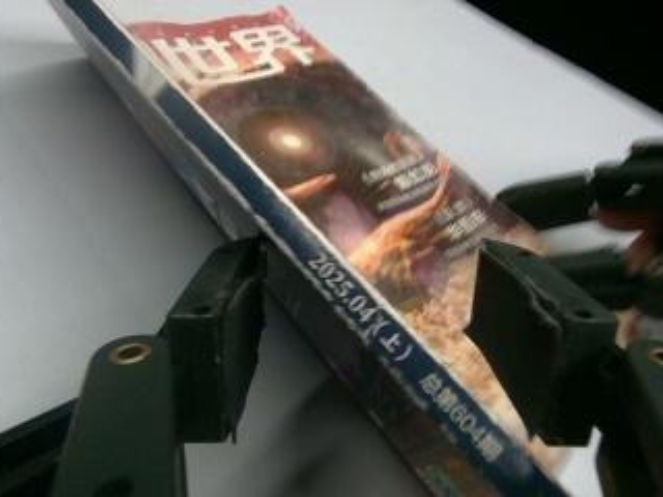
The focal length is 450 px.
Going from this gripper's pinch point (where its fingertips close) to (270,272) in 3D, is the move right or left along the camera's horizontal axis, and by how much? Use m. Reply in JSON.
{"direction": "left", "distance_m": 0.024}

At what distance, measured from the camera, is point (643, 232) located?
0.645 feet

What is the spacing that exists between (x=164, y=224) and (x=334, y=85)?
128mm

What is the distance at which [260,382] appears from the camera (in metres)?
0.133

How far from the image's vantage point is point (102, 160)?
17.4 centimetres

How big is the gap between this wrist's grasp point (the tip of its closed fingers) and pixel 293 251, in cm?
2.8

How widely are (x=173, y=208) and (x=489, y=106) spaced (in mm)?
249

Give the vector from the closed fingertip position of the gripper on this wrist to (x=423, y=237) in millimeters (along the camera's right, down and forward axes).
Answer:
(30, -12, 75)

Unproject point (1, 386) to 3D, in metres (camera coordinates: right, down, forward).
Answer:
(-0.084, 0.035, 0.112)

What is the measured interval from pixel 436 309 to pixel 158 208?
10.9cm

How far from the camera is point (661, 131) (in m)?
0.412

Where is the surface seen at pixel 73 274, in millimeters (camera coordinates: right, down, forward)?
(-81, 8, 139)

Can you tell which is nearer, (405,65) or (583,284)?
(583,284)

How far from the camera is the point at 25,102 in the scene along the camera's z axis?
0.596ft

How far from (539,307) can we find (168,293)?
0.111 metres

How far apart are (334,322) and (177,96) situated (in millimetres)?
80

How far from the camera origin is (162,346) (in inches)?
2.68

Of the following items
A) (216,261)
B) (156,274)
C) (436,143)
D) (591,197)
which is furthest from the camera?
(436,143)

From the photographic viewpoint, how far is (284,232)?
0.302ft

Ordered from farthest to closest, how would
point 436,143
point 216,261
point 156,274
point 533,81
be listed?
point 533,81 > point 436,143 > point 156,274 > point 216,261

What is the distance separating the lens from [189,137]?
0.124 meters

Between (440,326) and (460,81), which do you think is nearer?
(440,326)

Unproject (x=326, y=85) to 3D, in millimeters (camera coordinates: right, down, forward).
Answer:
(-3, -87, 240)

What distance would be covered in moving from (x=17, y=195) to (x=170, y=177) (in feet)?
0.170

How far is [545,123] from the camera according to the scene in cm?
33.8

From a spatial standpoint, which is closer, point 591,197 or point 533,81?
point 591,197

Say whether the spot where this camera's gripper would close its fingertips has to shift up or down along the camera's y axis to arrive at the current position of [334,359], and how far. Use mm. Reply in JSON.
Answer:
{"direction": "down", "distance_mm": 25}
